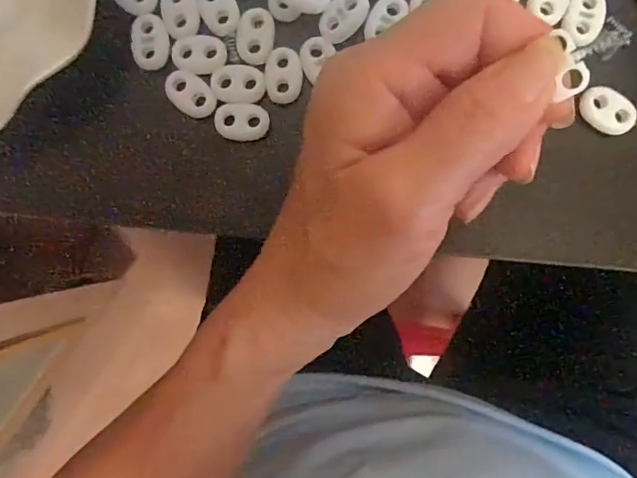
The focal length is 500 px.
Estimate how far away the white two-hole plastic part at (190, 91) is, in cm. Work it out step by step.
Endpoints: (170, 74), (210, 115)
Real size ≈ 2.4 cm
Size in pixels = √((210 − 170)² + (115 − 74)²) = 57 px
Depth = focal length × real size / size in pixels = 500 × 2.4 / 57 = 21.1 cm
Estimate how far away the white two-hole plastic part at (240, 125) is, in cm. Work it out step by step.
Endpoints: (214, 122), (270, 122)
Real size ≈ 2.3 cm
Size in pixels = 270 − 214 = 56 px
Depth = focal length × real size / size in pixels = 500 × 2.3 / 56 = 20.5 cm
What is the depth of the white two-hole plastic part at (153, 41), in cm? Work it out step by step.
Endpoints: (150, 13), (150, 70)
Real size ≈ 2.3 cm
Size in pixels = 70 − 13 = 57 px
Depth = focal length × real size / size in pixels = 500 × 2.3 / 57 = 20.2 cm
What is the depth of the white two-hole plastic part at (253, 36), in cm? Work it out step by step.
Endpoints: (259, 7), (252, 65)
Real size ≈ 2.4 cm
Size in pixels = √((259 − 252)² + (65 − 7)²) = 58 px
Depth = focal length × real size / size in pixels = 500 × 2.4 / 58 = 20.7 cm
